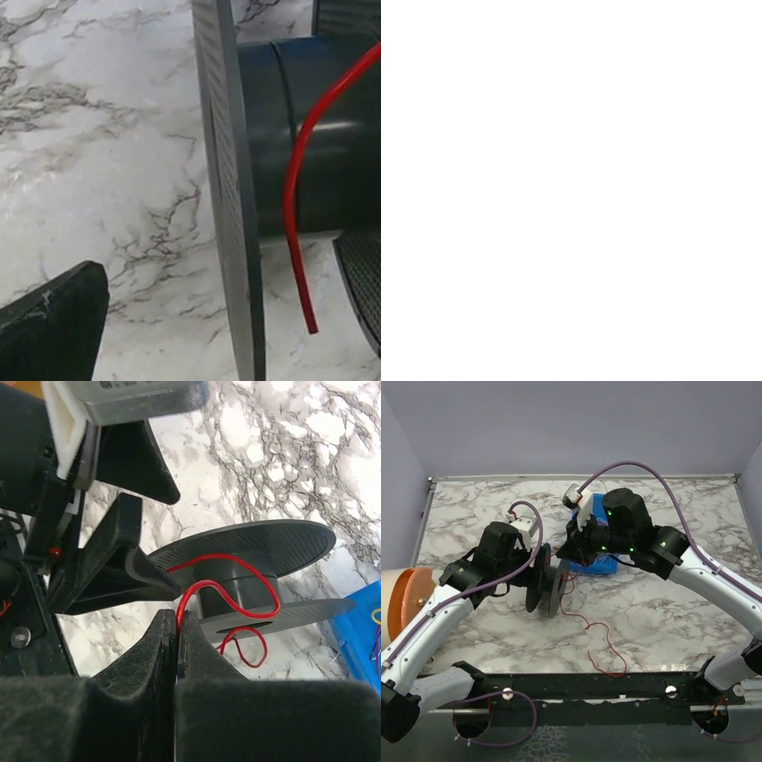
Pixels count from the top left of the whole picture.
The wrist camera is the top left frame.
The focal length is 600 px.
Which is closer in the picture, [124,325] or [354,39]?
[354,39]

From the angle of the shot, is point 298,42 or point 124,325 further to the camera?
point 124,325

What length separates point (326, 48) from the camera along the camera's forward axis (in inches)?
8.44

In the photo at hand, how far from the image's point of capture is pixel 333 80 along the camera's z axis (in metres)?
0.204

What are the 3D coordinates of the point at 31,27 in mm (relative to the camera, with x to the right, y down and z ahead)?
(-82, -86, 337)

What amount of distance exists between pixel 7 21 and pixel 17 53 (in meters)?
0.017

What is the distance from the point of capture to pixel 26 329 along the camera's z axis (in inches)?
4.16

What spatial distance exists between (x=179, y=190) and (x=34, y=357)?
0.768ft

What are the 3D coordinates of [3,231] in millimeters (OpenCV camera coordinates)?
(-98, 22, 341)

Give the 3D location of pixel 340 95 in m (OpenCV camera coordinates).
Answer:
(0.052, -0.033, 0.203)

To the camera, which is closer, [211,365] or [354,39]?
[354,39]

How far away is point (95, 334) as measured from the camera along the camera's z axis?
14.2cm

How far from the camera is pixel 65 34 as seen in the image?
0.337m

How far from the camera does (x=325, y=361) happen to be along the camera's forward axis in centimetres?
34.4

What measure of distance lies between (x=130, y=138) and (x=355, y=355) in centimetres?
18.0

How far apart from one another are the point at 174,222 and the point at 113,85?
81 millimetres

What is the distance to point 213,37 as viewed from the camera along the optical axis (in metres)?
0.156

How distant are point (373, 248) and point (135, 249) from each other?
0.468ft

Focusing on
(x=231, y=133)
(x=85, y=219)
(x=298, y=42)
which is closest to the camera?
(x=231, y=133)

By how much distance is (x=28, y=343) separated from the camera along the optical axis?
10.6 cm

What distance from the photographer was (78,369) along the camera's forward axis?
0.431ft

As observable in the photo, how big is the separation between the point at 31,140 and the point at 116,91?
52 mm

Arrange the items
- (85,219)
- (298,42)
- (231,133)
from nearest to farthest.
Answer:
(231,133), (298,42), (85,219)
